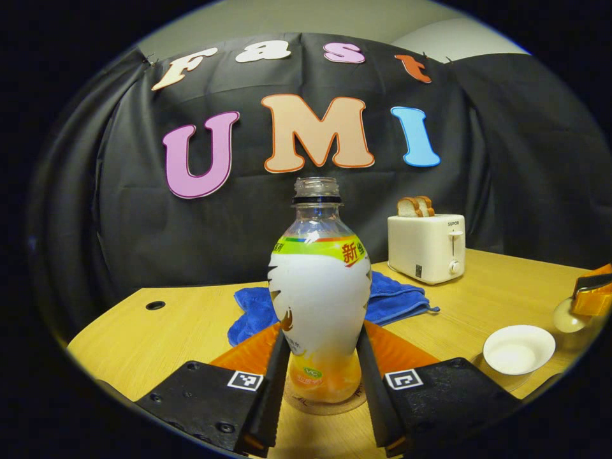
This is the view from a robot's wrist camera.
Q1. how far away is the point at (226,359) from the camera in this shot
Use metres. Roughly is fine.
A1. It's 0.08 m away.

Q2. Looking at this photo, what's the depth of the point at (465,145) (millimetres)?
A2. Roughly 682 mm from the viewpoint.

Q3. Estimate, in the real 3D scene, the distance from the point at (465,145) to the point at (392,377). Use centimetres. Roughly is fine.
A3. Approximately 110 cm.

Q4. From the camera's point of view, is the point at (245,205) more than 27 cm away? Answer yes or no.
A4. Yes.

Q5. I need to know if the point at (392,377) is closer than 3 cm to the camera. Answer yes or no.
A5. No.

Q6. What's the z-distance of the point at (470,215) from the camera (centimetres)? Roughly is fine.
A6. 71 cm, roughly.

